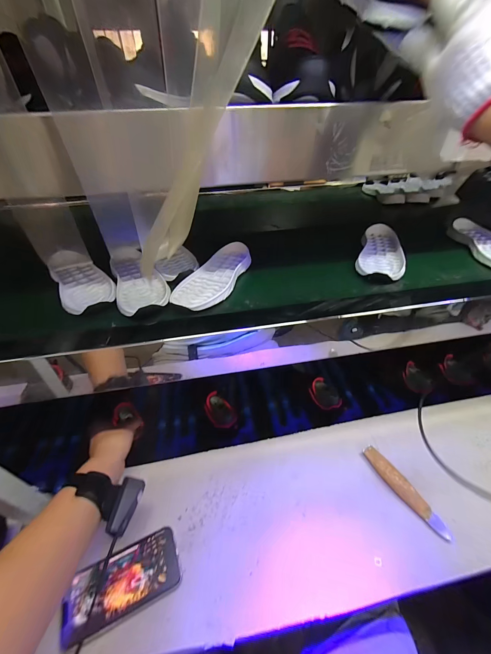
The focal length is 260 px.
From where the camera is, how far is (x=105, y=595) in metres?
0.377

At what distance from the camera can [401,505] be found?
0.451 meters

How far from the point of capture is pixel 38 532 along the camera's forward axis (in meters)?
0.294

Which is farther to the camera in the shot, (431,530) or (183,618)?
(431,530)

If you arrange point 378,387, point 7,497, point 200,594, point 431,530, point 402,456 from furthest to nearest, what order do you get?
1. point 378,387
2. point 402,456
3. point 431,530
4. point 200,594
5. point 7,497

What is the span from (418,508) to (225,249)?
56.9 centimetres

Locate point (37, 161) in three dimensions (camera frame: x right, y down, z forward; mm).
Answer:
(-326, -259, 413)

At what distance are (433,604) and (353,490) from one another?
0.785 metres

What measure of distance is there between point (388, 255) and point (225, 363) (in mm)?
455

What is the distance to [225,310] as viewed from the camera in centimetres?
40.5

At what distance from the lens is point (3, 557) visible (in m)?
0.272

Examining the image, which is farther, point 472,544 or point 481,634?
point 481,634

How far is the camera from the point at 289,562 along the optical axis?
0.411 metres

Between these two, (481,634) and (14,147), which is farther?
(481,634)

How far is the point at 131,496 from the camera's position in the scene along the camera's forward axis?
1.277 ft

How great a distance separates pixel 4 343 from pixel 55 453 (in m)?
0.336

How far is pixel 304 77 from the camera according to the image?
1.006 feet

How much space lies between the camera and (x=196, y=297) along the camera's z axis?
16.70 inches

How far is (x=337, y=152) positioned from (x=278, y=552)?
0.590 metres

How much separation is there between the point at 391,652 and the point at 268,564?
256 millimetres

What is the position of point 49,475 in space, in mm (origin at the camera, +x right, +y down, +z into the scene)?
(-431, 326, 579)

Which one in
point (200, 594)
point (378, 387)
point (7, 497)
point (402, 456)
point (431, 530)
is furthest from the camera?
point (378, 387)

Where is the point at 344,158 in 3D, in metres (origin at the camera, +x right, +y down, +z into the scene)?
(0.128, -0.219, 0.343)
